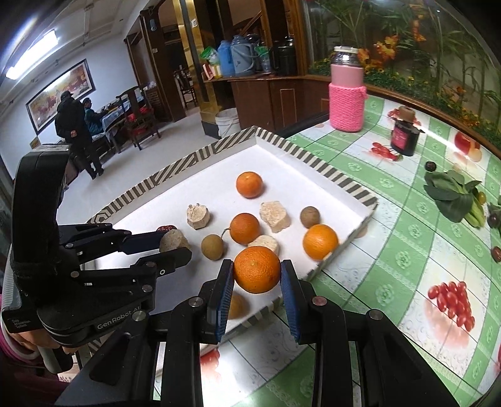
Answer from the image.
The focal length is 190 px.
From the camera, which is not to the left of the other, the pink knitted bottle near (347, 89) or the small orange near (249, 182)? The pink knitted bottle
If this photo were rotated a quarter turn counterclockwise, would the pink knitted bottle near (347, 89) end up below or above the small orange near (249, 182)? Above
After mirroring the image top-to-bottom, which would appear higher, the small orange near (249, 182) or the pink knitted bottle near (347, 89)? The small orange
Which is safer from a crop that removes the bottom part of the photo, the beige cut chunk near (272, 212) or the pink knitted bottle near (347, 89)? The pink knitted bottle
